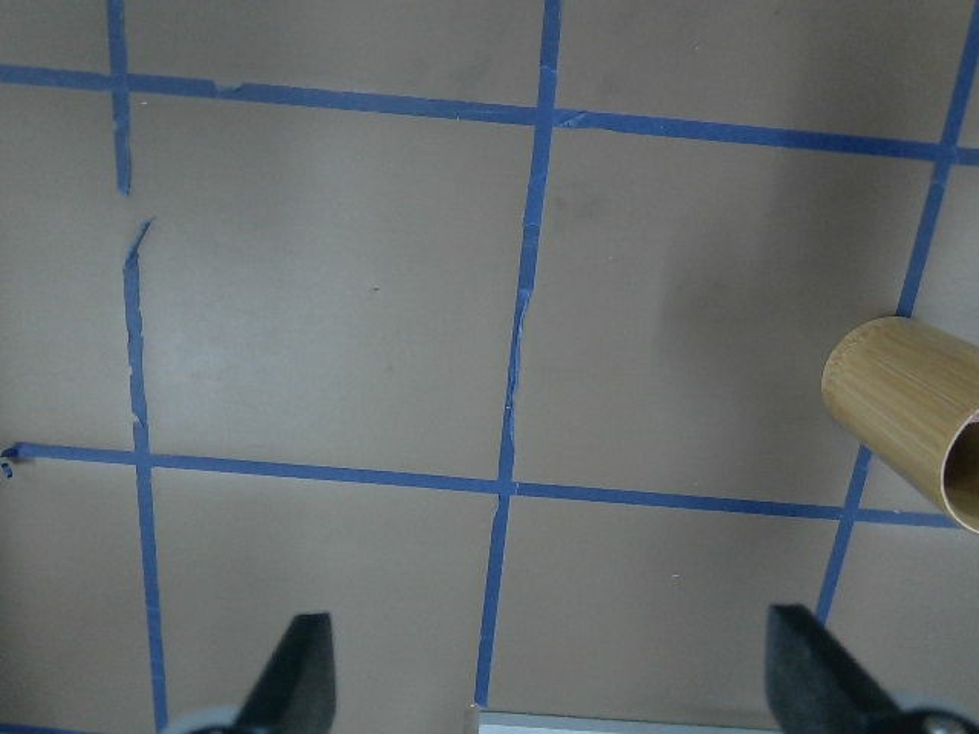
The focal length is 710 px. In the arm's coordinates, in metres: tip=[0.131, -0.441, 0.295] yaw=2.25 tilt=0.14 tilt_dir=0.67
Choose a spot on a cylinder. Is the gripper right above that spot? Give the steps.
Cylinder: at (898, 378)
Spot straight below the gripper: (514, 343)
Gap right in the image ≈ 0.209 m
Gap up in the image ≈ -0.009 m
Image right, in the arm's axes = (cos(yaw), sin(yaw)) = (cos(2.25), sin(2.25)) = (-0.628, 0.778)
Image up, in the arm's axes = (-sin(yaw), cos(yaw)) = (-0.778, -0.628)
Move = gap right × image right + gap up × image up = 0.209 × (-0.628, 0.778) + (-0.009) × (-0.778, -0.628) = (-0.124, 0.168) m
Target = tip + move = (0.131, -0.441) + (-0.124, 0.168) = (0.007, -0.273) m
Distance to move = √((-0.124)² + 0.168²) = 0.209 m
Lined up (within 0.02 m)? 0.209 ≥ 0.02, so no
